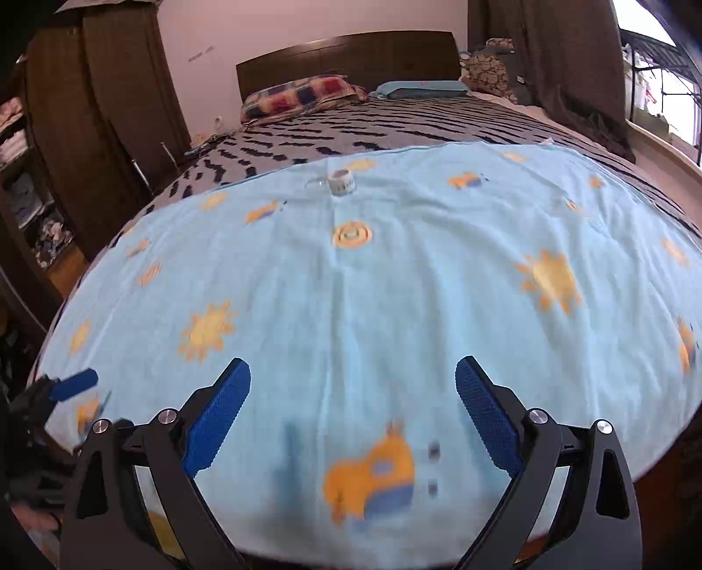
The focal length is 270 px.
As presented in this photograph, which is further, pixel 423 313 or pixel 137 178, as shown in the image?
pixel 137 178

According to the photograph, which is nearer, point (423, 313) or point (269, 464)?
point (269, 464)

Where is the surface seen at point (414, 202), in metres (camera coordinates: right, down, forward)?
(0.073, -0.097, 0.290)

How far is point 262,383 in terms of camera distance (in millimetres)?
165

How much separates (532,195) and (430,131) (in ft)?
1.280

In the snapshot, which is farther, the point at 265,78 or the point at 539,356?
the point at 265,78

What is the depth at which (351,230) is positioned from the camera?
0.277m

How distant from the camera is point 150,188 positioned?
1.154 m

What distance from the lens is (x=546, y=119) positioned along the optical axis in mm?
771

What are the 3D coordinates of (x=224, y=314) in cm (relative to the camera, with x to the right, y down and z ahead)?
(-11.2, 2.3, 22.4)

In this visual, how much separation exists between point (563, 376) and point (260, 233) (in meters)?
0.334

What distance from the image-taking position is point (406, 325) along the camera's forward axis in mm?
174

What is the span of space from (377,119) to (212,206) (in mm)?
624

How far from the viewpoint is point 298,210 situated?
341 millimetres

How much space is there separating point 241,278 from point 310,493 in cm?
20.8

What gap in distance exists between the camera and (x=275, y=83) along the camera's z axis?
1368mm

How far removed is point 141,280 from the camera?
30.8cm
